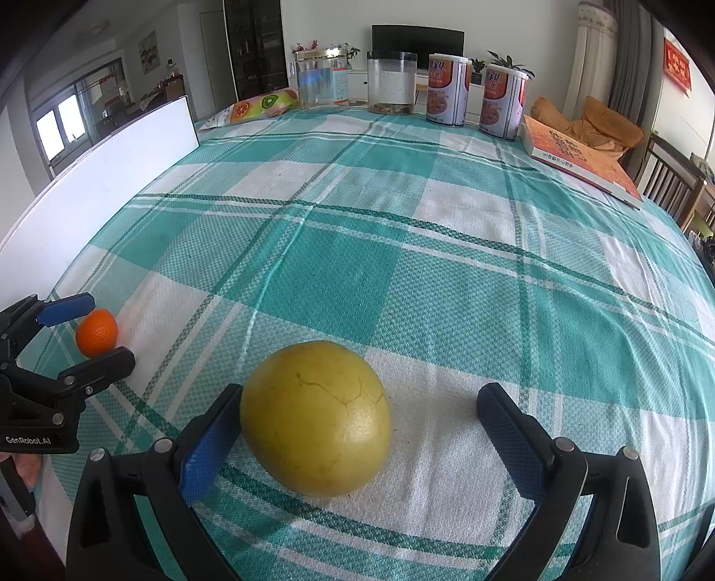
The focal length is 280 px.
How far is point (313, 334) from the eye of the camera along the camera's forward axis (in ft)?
0.429

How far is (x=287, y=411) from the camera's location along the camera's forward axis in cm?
6.5

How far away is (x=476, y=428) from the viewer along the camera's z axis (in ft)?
0.331

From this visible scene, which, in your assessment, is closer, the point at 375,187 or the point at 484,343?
the point at 484,343

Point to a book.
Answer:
[577,156]

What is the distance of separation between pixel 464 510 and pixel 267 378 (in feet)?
0.294

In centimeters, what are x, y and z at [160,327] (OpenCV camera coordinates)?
(-12.1, 1.2, 13.3)

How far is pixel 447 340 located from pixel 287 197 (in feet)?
0.547

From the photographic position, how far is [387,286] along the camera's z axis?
0.148m

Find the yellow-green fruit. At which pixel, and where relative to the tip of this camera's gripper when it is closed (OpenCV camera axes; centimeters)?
(315, 418), offset (-1.3, -0.9, -6.4)

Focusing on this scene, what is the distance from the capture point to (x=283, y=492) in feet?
0.284

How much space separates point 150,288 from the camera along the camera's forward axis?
0.502 feet

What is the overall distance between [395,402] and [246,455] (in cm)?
6.7

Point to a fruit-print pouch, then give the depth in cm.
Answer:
(264, 105), 37.8 cm

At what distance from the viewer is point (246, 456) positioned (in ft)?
0.309

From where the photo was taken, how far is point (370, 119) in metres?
0.348

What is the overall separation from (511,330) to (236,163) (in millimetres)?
322

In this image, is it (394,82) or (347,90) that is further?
(347,90)

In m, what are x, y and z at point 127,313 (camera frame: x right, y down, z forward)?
(-0.164, 0.004, 0.141)

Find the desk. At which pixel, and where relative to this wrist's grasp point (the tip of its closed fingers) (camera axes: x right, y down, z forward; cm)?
(447, 277), offset (4.8, -5.4, 2.2)

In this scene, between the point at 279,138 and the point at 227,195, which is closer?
the point at 227,195
